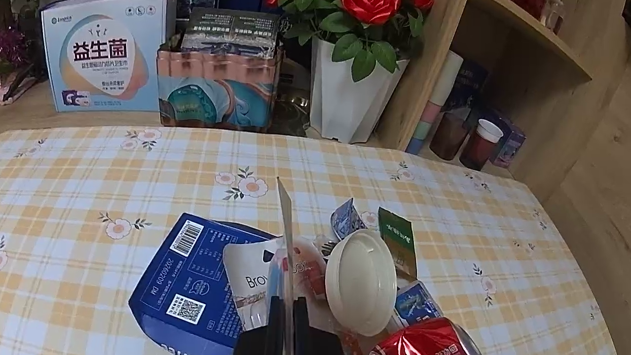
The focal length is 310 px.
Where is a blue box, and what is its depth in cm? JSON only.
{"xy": [182, 303], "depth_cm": 23.9}
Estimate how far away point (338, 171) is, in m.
0.465
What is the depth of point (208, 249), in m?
0.278
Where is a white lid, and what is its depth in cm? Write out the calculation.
Location: (359, 280)
Edges: (360, 229), (360, 334)
Apparent size = 334 - 229 = 105 px
Physical size ~ 9.0 cm
Depth = focal length * physical size / apparent size = 310 * 9.0 / 105 = 26.6 cm
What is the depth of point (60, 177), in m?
0.355
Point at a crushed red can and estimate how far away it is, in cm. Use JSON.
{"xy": [427, 353], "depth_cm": 21.0}
